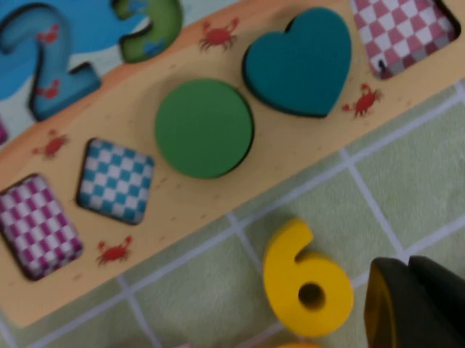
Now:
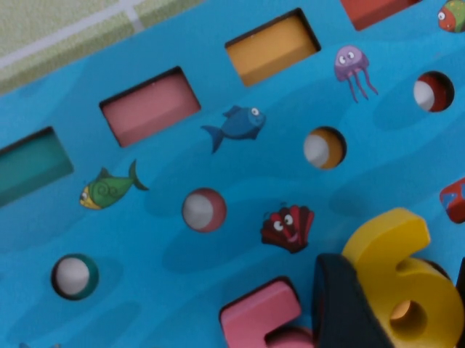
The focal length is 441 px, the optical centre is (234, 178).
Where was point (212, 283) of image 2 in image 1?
out of view
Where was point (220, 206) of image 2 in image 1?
out of view
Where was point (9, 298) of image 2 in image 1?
out of view
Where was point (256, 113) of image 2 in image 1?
out of view
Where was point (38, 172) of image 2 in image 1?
out of view
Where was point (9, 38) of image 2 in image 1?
out of view
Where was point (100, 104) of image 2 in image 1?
out of view
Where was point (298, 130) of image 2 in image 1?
out of view
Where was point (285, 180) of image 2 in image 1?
out of view
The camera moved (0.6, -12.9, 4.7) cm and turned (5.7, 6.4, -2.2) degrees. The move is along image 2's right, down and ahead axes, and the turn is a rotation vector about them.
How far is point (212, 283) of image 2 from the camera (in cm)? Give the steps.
Same point in image 1: out of view, so can't triangulate
Depth: about 12.8 cm
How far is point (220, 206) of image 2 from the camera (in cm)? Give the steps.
Same point in image 1: out of view, so can't triangulate
Depth: about 13.1 cm
